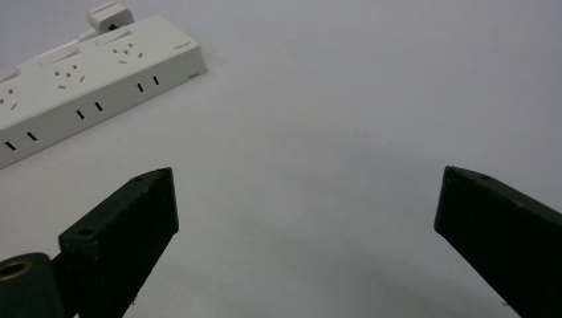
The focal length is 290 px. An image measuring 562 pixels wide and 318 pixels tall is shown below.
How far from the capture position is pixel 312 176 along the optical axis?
0.159 metres

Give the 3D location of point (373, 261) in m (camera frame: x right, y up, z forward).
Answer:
(0.041, -0.045, 0.126)

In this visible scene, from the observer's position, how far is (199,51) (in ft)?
0.740

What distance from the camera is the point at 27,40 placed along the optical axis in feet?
1.053

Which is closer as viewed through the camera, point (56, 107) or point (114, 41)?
point (56, 107)

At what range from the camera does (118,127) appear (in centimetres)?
20.3

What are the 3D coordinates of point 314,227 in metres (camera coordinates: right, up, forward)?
(0.017, -0.033, 0.139)

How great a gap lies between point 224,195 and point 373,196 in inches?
3.08

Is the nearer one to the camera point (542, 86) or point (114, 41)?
point (542, 86)

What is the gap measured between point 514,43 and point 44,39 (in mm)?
459

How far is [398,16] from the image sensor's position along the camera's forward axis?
0.273 meters

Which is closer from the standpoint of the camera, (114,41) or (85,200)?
(85,200)

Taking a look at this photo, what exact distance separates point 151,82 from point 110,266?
18.4 centimetres

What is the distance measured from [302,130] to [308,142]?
11mm

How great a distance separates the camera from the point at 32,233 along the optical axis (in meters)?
0.152

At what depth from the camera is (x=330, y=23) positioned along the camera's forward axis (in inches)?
10.91

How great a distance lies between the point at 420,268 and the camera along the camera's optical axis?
0.122 m

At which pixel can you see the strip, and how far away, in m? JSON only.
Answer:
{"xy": [85, 80], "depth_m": 0.203}
